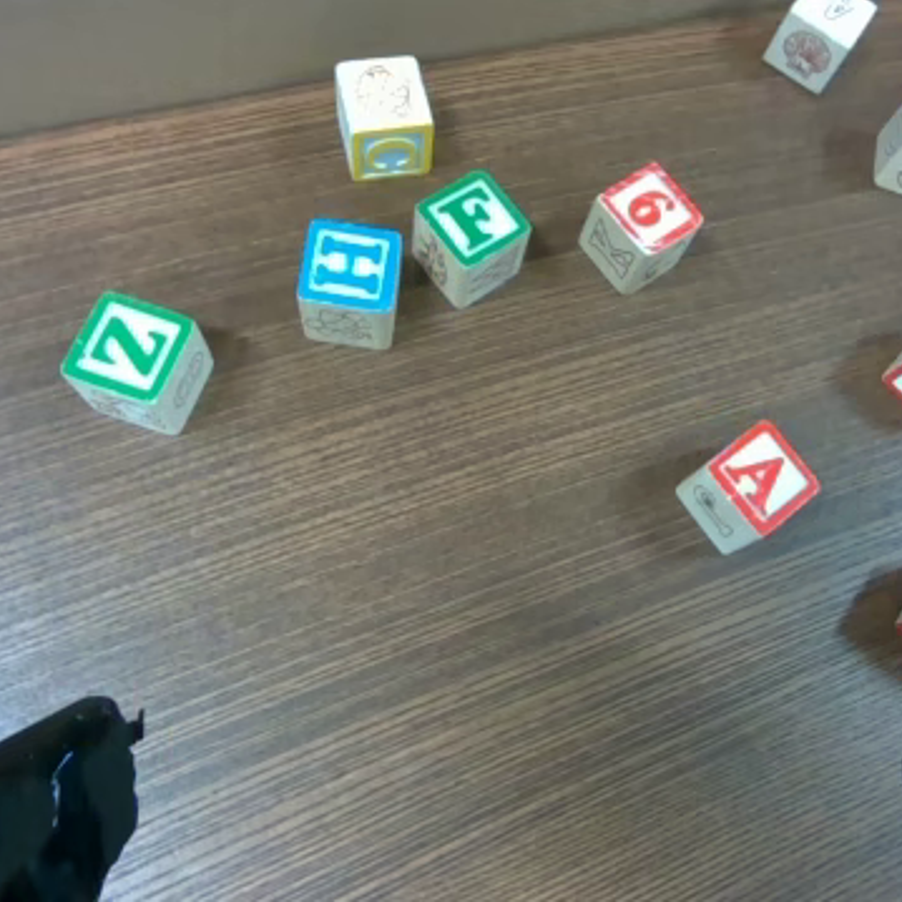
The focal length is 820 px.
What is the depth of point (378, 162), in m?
0.302
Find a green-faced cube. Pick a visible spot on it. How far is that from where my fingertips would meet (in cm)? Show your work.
Where the fingertips would meet: pixel (528, 739), depth: about 9.5 cm
Green-faced cube: pixel (471, 227), depth: about 27.7 cm
Ahead = object depth - fingertip depth = 27.7 - 9.5 = 18.2 cm
Right of the fingertips: about -2.1 cm
Down from the fingertips: about -11.0 cm
Total distance = sqrt(ahead^2 + right^2 + down^2) = sqrt(18.2^2 + (-2.1)^2 + (-11.0)^2) = 21.4 cm
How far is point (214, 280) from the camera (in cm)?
28.8
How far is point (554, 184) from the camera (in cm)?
32.5
